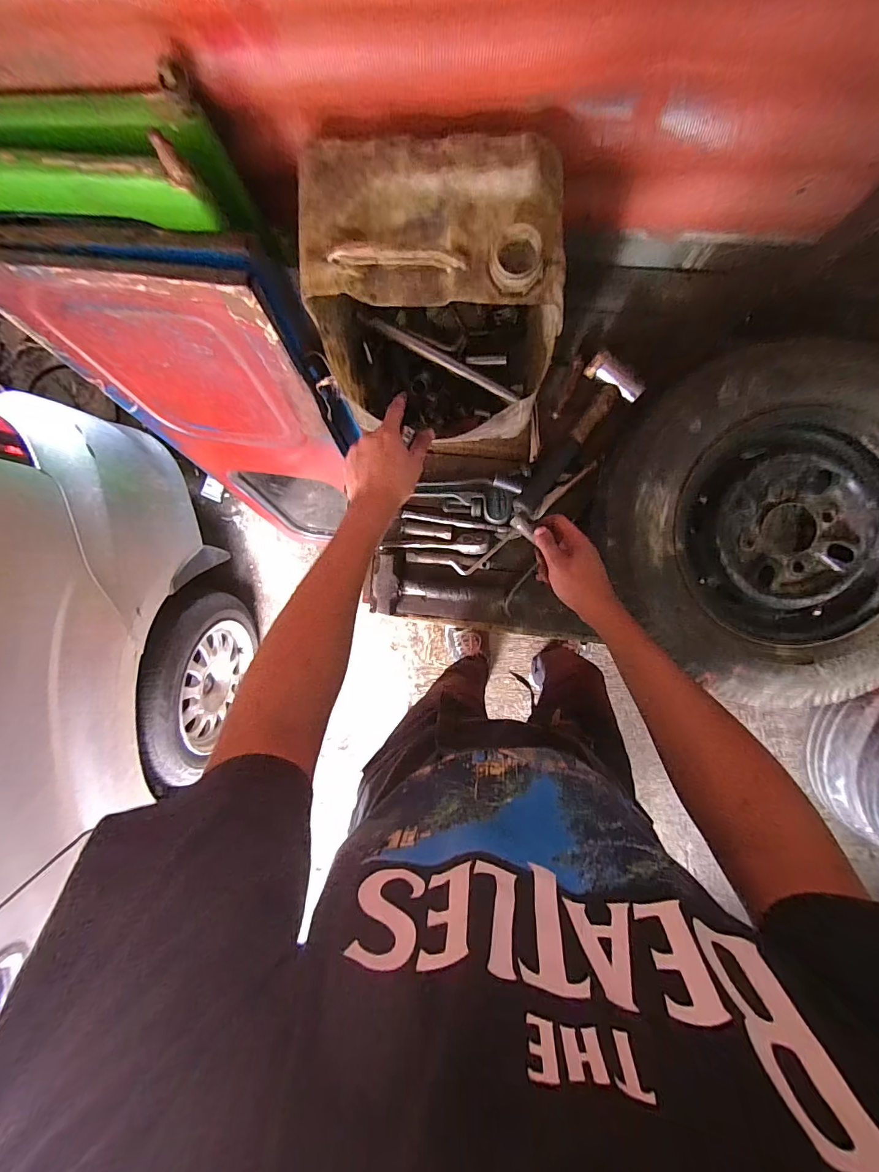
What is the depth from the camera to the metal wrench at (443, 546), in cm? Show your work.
Edge pixels: (382, 547), (489, 547)
Physical span across the line of sight: about 18.8 cm
Apparent span = 489 - 382 = 107 px
Focal length: about 430 px
Distance from the camera = focal length * physical span / apparent span = 430 * 18.8 / 107 = 75.6 cm
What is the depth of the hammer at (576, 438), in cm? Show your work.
Edge pixels: (634, 375), (511, 521)
Physical span across the line of sight: about 31.6 cm
Apparent span = sqrt((634 - 511)^2 + (521 - 375)^2) = 191 px
Distance from the camera = focal length * physical span / apparent span = 430 * 31.6 / 191 = 71.1 cm
